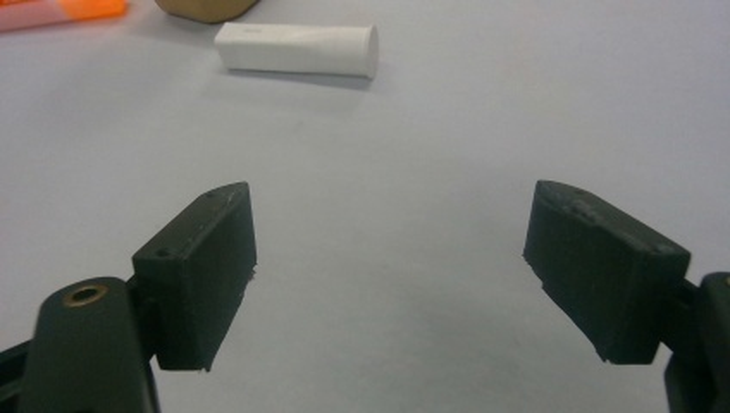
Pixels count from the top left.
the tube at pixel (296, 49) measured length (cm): 8.9
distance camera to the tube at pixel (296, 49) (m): 0.199
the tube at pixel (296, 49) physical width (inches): 1.0
